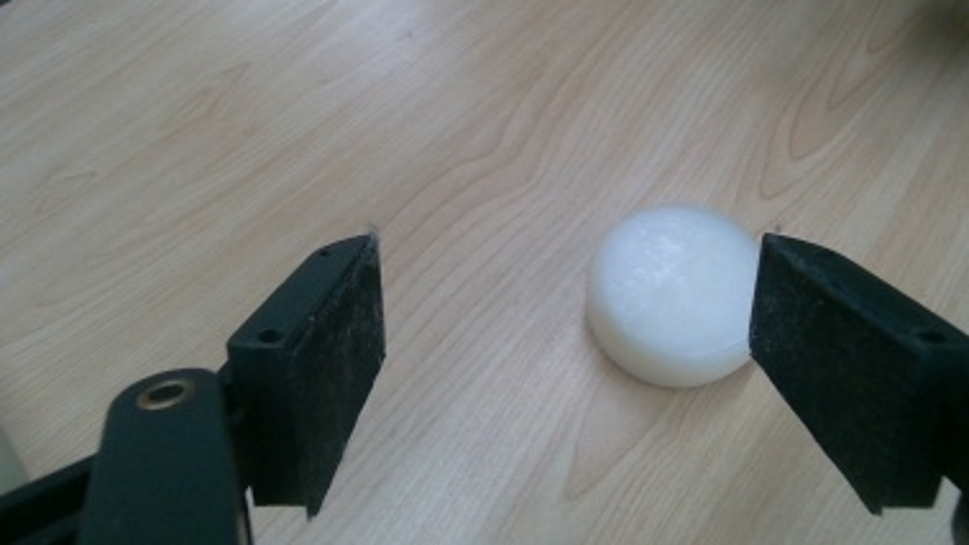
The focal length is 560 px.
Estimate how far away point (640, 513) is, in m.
0.19
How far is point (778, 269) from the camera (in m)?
0.09
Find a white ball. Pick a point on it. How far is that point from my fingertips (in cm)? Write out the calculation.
Where the fingertips would meet: at (556, 275), depth ≈ 11.4 cm
White ball: at (673, 275), depth ≈ 19.2 cm
Ahead = object depth - fingertip depth = 19.2 - 11.4 = 7.8 cm
Right of the fingertips ≈ 4.7 cm
Down from the fingertips ≈ 0.5 cm
Distance = √(ahead² + right² + down²) = √(7.8² + 4.7² + 0.5²) = 9.1 cm
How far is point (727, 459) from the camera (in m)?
0.20
